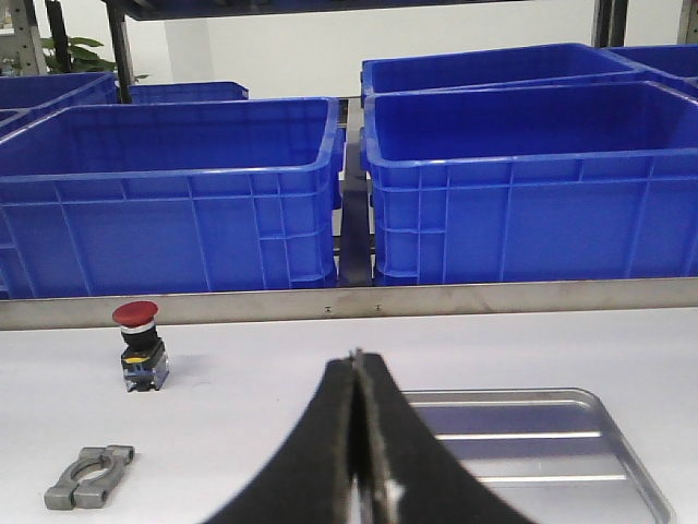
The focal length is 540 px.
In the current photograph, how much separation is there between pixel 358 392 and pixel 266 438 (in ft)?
1.167

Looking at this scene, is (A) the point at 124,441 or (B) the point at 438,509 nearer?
(B) the point at 438,509

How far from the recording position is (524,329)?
1.839ft

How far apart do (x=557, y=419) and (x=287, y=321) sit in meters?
0.300

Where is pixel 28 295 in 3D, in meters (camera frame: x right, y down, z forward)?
(-0.363, 0.052, 0.622)

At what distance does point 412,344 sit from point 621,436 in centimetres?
20.5

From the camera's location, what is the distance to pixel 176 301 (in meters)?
0.608

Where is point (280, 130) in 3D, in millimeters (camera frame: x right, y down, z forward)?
(-100, -183, 825)

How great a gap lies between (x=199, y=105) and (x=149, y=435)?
1.740 ft

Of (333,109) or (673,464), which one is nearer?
(673,464)

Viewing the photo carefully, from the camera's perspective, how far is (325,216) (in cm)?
58.3

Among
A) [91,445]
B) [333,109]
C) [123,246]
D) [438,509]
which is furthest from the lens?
[333,109]

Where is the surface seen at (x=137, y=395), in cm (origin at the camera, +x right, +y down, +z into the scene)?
(-18.6, 13.1, 48.5)

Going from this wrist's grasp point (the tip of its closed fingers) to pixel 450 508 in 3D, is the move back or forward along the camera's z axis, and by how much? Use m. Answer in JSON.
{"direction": "back", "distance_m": 0.053}

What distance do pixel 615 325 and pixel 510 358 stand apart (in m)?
0.133

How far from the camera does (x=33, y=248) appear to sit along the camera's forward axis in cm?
59.3

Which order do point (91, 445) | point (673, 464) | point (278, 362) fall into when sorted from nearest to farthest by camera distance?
1. point (673, 464)
2. point (91, 445)
3. point (278, 362)

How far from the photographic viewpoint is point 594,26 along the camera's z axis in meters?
2.008

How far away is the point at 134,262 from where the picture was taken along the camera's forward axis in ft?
1.965

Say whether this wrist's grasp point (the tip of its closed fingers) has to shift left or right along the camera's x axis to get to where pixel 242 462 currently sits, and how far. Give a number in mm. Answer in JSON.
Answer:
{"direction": "left", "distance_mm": 79}

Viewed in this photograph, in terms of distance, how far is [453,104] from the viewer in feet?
2.619

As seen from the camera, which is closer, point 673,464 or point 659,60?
point 673,464

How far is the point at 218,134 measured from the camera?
2.729 ft

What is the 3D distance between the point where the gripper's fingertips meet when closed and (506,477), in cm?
29.9

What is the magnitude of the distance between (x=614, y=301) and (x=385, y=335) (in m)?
0.254

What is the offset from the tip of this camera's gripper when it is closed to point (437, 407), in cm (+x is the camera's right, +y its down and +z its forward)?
(7.3, 9.8, 32.6)

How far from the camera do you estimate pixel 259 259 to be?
59.0 centimetres
